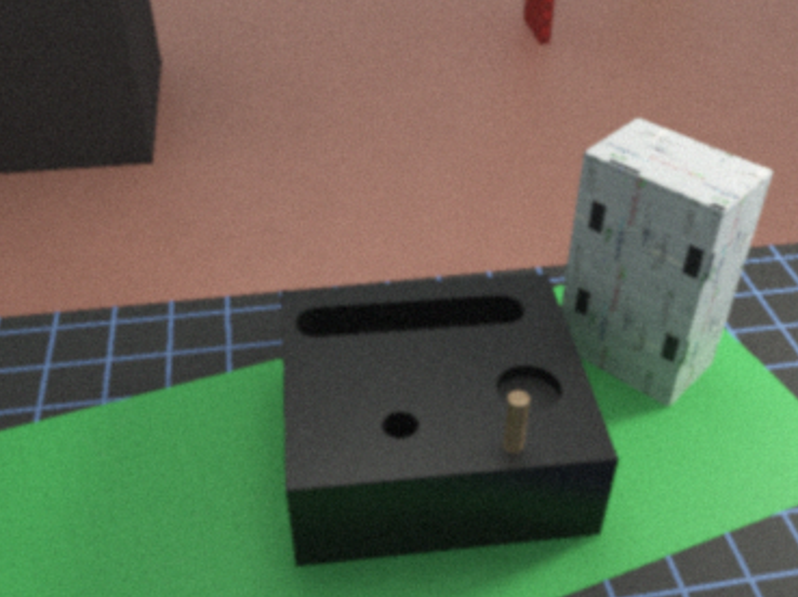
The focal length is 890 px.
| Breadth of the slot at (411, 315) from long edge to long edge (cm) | 2.8 cm |
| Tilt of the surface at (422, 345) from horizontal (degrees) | 0° |
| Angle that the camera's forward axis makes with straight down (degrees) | 51° |
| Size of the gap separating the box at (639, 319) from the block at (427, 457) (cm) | 1.2 cm |
